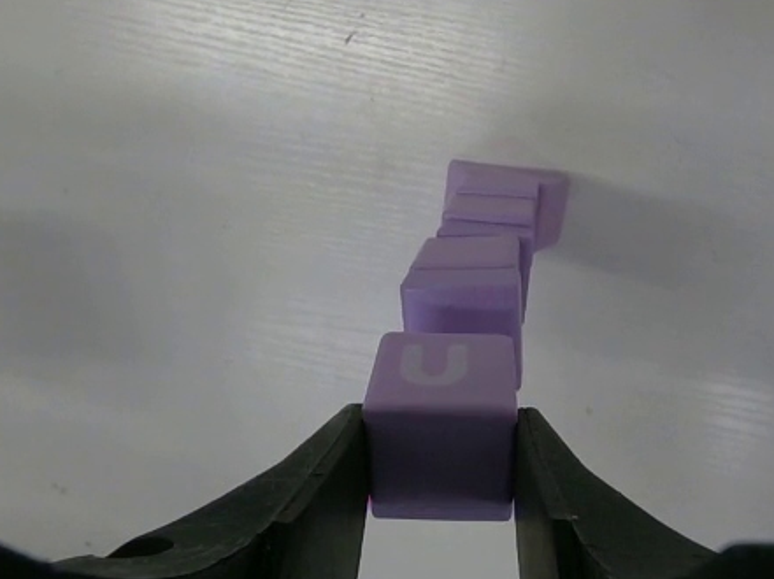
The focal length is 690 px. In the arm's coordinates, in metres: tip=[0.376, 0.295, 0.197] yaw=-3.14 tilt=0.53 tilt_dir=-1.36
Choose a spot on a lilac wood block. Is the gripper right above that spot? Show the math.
Lilac wood block: pixel (443, 299)
Spot straight below the gripper: (441, 422)
Error right in the picture ≈ -0.005 m
Error up in the picture ≈ 0.017 m
Picture right, in the arm's axes = (cos(yaw), sin(yaw)) = (cos(-3.14), sin(-3.14)) = (-1.000, -0.002)
Picture up, in the arm's axes = (-sin(yaw), cos(yaw)) = (0.002, -1.000)
Move = error right · picture right + error up · picture up = -0.005 · (-1.000, -0.002) + 0.017 · (0.002, -1.000) = (0.005, -0.017) m
Target = tip + move = (0.376, 0.295) + (0.005, -0.017) = (0.381, 0.278) m
Length of the move = √(0.005² + (-0.017)²) = 0.018 m
Lined up (within 0.02 m)? 0.018 < 0.02, so yes
